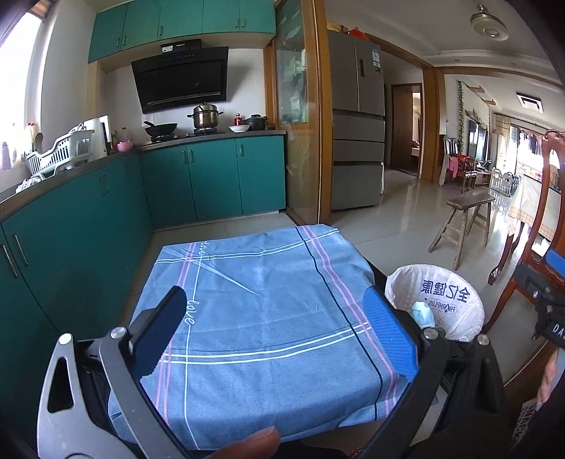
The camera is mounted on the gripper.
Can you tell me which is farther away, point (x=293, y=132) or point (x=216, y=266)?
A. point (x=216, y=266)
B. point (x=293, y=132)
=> B
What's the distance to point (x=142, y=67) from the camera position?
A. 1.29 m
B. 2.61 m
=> A
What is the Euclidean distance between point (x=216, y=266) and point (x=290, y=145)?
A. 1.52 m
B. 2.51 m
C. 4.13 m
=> A
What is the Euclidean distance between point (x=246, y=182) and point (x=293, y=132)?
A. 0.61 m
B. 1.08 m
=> A
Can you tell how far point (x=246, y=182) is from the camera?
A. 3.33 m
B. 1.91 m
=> B
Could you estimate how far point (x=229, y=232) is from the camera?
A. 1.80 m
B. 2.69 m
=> A
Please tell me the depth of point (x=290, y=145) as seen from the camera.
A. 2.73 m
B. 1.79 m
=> B
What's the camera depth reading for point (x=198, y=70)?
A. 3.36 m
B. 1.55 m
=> B
